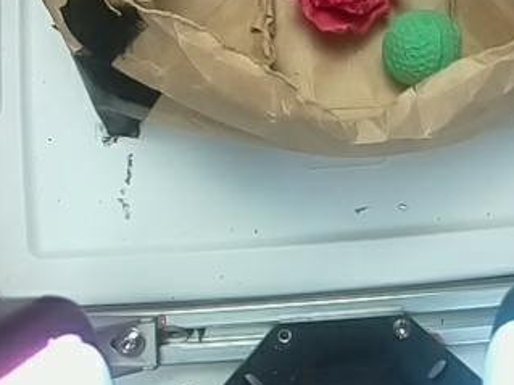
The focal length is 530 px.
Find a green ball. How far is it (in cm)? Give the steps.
Location: (422, 39)
Edges: (384, 63), (453, 23)
Size in pixels = √((453 − 384)² + (63 − 23)²) = 80 px
Actual size ≈ 3.9 cm
Distance from the camera = focal length × actual size ÷ size in pixels = 530 × 3.9 ÷ 80 = 25.8 cm
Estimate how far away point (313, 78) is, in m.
0.29
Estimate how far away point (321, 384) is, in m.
0.25
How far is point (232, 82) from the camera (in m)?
0.17
